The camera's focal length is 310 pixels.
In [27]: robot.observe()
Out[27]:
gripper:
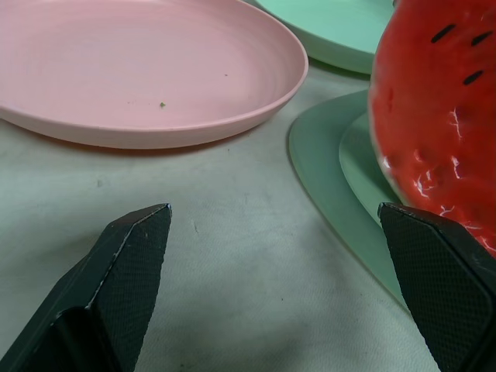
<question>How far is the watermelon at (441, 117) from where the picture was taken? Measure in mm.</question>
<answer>116mm</answer>
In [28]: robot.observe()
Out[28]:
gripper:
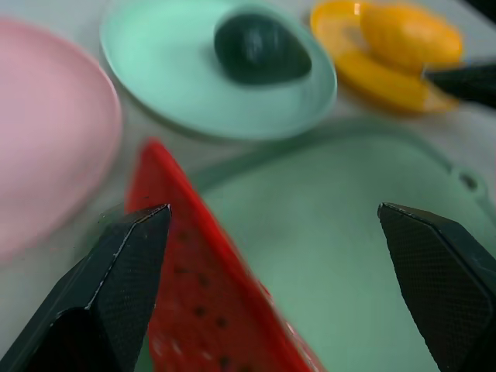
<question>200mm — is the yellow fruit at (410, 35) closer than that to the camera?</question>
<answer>no</answer>
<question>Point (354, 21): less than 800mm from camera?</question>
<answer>yes</answer>
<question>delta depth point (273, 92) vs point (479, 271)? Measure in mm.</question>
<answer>209mm</answer>
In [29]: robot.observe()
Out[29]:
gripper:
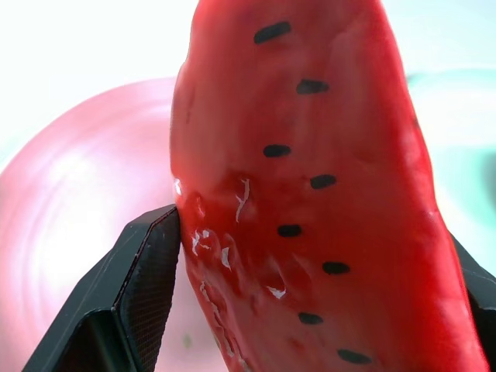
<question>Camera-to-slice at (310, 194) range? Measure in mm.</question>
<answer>60mm</answer>
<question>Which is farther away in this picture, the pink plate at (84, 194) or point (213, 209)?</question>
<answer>the pink plate at (84, 194)</answer>
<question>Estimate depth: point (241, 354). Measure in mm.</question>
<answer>85mm</answer>
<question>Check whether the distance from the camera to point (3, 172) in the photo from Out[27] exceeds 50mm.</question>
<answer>yes</answer>
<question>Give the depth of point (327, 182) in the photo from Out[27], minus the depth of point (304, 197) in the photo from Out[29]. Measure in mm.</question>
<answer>88mm</answer>
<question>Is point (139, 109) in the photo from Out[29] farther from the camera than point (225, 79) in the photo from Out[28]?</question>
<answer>no</answer>
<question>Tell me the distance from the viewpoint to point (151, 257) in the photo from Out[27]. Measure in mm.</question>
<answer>86mm</answer>
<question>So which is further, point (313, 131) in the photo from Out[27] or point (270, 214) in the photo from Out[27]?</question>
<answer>point (313, 131) in the photo from Out[27]</answer>
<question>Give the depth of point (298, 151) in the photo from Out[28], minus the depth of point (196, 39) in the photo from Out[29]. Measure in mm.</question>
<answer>172mm</answer>
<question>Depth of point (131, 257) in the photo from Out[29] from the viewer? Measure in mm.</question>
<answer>67mm</answer>
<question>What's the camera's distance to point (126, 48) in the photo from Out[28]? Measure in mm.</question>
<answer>248mm</answer>
